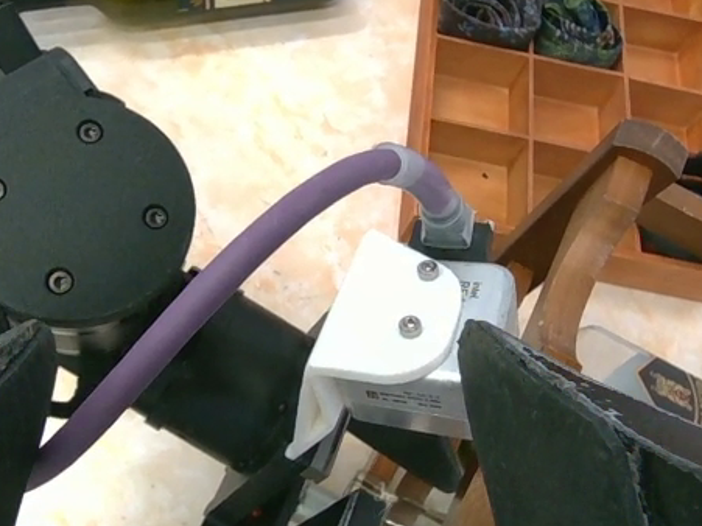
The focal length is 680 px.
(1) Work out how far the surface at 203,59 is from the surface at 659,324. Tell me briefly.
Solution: It comes to 17 inches.
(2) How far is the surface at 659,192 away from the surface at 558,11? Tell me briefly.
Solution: I get 14 inches.
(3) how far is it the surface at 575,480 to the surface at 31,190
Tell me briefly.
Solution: Somewhere around 5 inches.
